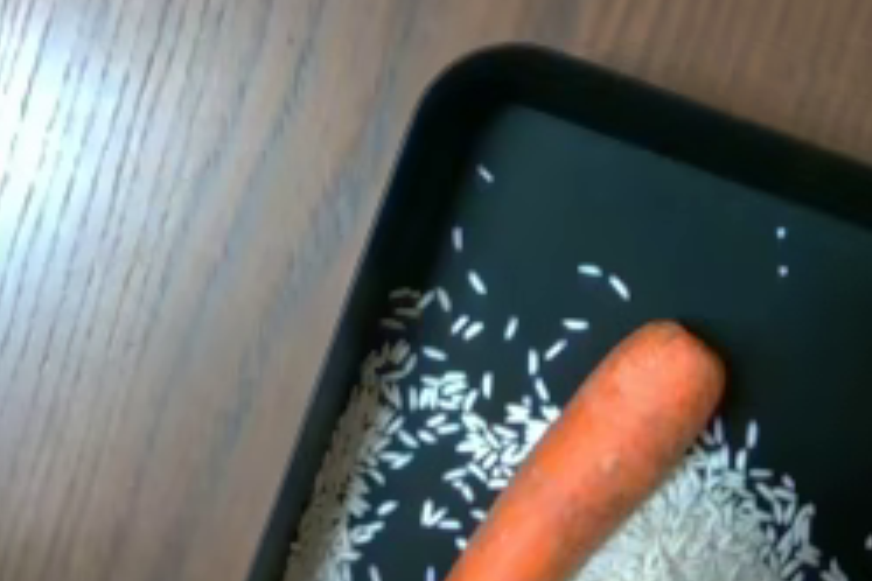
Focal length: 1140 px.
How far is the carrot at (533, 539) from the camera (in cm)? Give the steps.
Physical size ≈ 2.7 cm
Opposite edges: (493, 507), (575, 573)
Size in pixels = sqrt((575 - 493)^2 + (573 - 507)^2) = 105 px
Depth = focal length * physical size / size in pixels = 1140 * 2.7 / 105 = 29.3 cm
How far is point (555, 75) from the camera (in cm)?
27.5
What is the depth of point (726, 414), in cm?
30.0
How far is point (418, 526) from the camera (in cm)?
30.7
